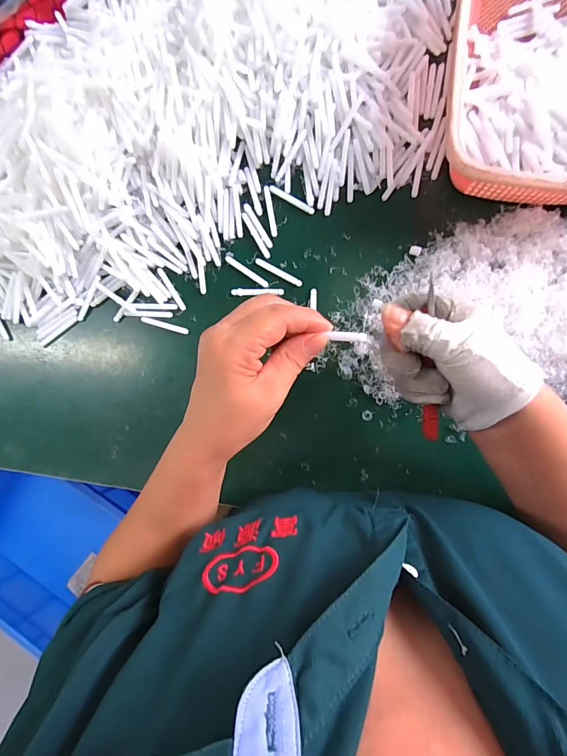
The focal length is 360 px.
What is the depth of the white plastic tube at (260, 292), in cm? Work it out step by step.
Opposite edges: (230, 292), (284, 292)
Physical size ≈ 6.1 cm
Apparent size = 284 − 230 = 54 px
Distance = focal length × physical size / apparent size = 360 × 6.1 / 54 = 40.7 cm
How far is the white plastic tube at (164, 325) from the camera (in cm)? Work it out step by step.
Opposite edges: (140, 318), (188, 333)
Physical size ≈ 5.9 cm
Apparent size = √((188 − 140)² + (333 − 318)²) = 50 px
Distance = focal length × physical size / apparent size = 360 × 5.9 / 50 = 42.5 cm
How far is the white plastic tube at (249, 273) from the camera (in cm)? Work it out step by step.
Opposite edges: (225, 257), (268, 286)
Physical size ≈ 5.9 cm
Apparent size = √((268 − 225)² + (286 − 257)²) = 52 px
Distance = focal length × physical size / apparent size = 360 × 5.9 / 52 = 40.8 cm
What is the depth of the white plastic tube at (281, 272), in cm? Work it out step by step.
Opposite edges: (255, 259), (301, 285)
Physical size ≈ 6.0 cm
Apparent size = √((301 − 255)² + (285 − 259)²) = 53 px
Distance = focal length × physical size / apparent size = 360 × 6.0 / 53 = 40.8 cm
